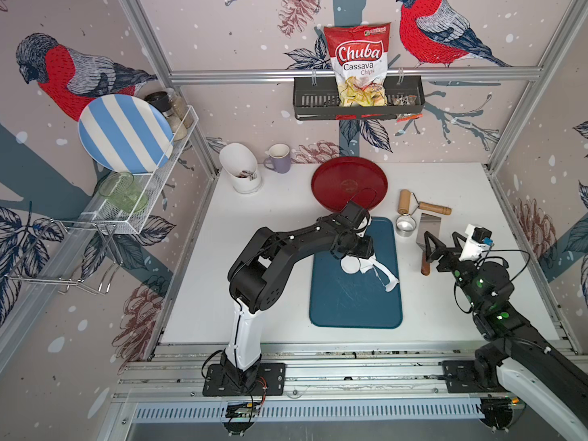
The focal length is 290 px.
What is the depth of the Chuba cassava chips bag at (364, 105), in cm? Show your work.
Physical size ≈ 14.3 cm
Edges: (341, 106), (388, 104)
Size in the image = √((388 - 341)² + (106 - 104)²) = 47 px
Depth = focal length × physical size / size in the image = 290 × 14.3 / 47 = 88.2 cm
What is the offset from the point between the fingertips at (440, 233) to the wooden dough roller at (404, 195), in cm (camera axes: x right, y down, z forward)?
-2.7, -9.7, 31.9
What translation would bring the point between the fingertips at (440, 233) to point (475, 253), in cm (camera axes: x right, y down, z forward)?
4.3, 3.3, -10.6
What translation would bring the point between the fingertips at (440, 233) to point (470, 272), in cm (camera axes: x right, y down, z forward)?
3.0, 7.8, -11.2
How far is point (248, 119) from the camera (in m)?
1.116
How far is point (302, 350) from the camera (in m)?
0.816
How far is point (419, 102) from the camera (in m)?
0.934
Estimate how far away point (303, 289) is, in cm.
89.8
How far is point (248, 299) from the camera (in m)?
0.528
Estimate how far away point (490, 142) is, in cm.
122.1
